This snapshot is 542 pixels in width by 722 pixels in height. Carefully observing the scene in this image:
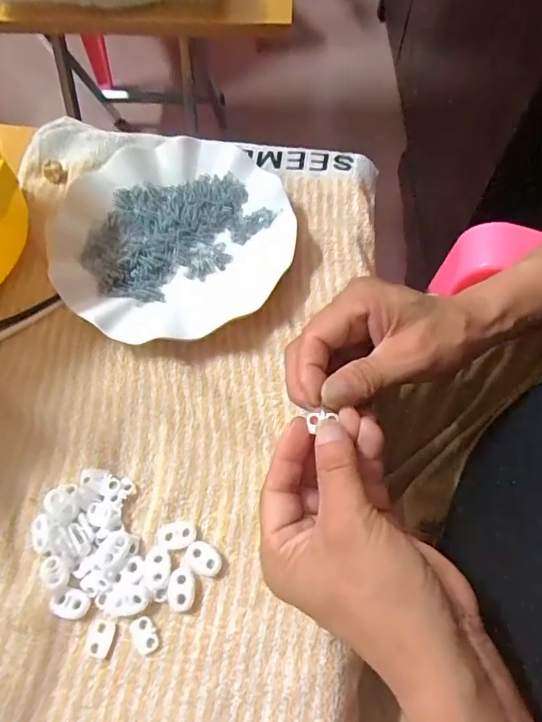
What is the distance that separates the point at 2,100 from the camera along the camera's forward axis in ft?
3.855

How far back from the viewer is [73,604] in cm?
27.0

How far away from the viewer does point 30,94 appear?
1.177 m

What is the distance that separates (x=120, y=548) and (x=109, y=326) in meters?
0.145

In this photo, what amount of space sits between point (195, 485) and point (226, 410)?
0.171 feet

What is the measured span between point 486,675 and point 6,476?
28.8 centimetres

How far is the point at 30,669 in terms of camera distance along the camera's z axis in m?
0.263

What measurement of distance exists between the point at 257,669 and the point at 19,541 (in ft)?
0.529

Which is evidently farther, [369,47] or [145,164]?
[369,47]

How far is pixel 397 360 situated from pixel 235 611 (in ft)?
0.567

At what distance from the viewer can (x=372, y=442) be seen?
263 mm

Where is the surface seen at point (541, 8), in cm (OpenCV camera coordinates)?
(29.2, -38.0, 50.8)

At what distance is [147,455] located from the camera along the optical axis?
311 mm

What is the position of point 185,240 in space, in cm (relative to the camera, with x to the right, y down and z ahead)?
(-6.7, -9.6, 37.3)

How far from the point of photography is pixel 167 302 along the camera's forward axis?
0.351m

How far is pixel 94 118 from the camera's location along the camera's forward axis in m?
1.121

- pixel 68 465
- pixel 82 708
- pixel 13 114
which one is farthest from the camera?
pixel 13 114

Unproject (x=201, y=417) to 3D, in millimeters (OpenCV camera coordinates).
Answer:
(-47, 39, 320)

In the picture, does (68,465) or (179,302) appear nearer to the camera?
(68,465)

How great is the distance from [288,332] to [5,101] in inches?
48.87

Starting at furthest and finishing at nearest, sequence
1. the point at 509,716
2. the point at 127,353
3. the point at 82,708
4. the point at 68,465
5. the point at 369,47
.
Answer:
the point at 369,47, the point at 127,353, the point at 68,465, the point at 82,708, the point at 509,716

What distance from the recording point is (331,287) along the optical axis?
36.2cm

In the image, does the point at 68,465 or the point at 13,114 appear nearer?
the point at 68,465
